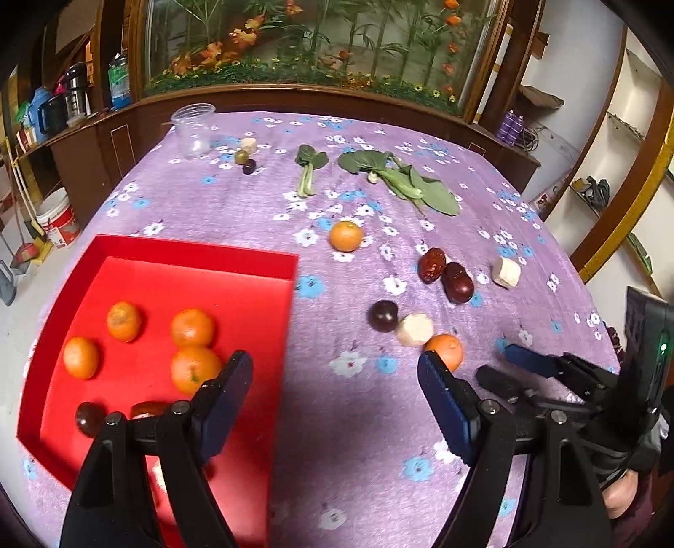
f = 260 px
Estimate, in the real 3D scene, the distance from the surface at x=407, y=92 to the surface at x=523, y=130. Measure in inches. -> I'd say 30.6 inches.
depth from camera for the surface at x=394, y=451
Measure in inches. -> It's roughly 6.2 inches from the lens.
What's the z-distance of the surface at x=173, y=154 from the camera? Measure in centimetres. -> The surface at x=173, y=154 sits about 35.8 centimetres away.
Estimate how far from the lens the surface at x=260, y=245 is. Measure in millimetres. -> 258 millimetres from the camera.
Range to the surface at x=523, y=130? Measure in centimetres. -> Around 106.7 centimetres.
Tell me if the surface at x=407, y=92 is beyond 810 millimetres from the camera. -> Yes
